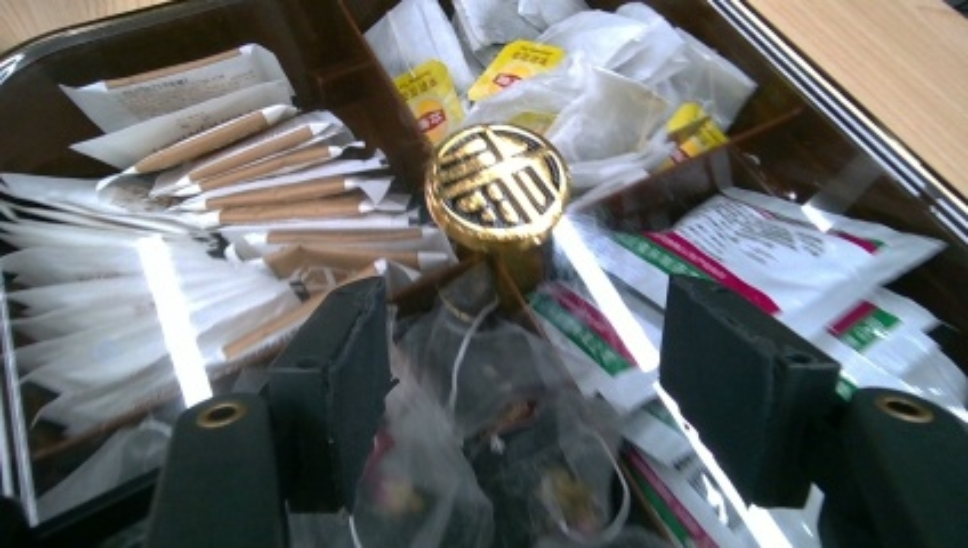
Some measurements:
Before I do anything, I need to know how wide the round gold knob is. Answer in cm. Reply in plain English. The round gold knob: about 3.1 centimeters.
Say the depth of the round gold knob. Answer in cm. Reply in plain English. 11.0 centimeters.
